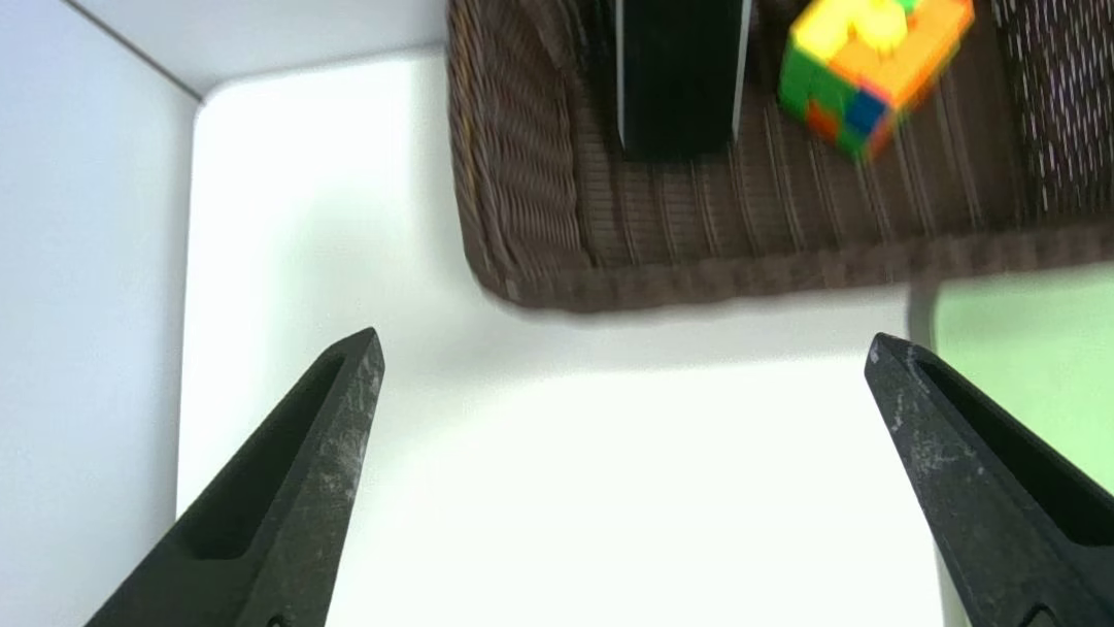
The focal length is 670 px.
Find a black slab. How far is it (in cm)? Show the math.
Position in the image: (678, 72)
Endpoints: (615, 80), (742, 80)
Apparent size = 742 - 615 = 127 px
Physical size ≈ 6.1 cm
Distance = focal length * physical size / apparent size = 670 * 6.1 / 127 = 32.2 cm
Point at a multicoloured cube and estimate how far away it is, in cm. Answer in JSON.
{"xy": [872, 63], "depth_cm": 29.3}
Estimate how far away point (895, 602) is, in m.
0.318
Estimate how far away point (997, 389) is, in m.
0.324
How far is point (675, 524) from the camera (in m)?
0.342
